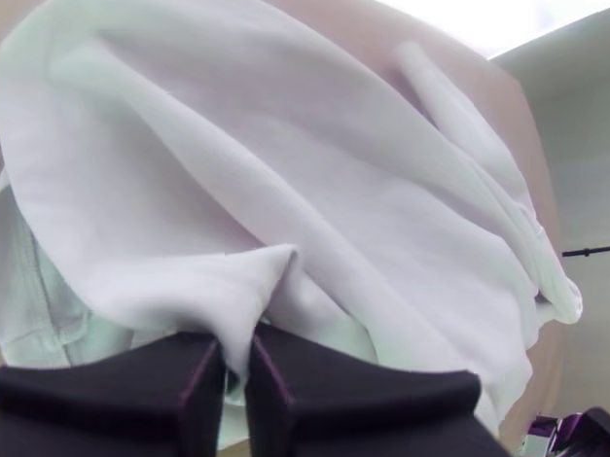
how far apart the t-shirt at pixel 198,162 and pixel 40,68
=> It's about 9.2 cm.
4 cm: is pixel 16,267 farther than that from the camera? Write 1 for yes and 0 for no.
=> 1
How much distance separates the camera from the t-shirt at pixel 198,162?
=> 14.3 cm, roughly.
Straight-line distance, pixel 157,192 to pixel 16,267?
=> My estimate is 7.1 cm.
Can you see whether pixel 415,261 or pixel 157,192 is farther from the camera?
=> The more distant is pixel 415,261.
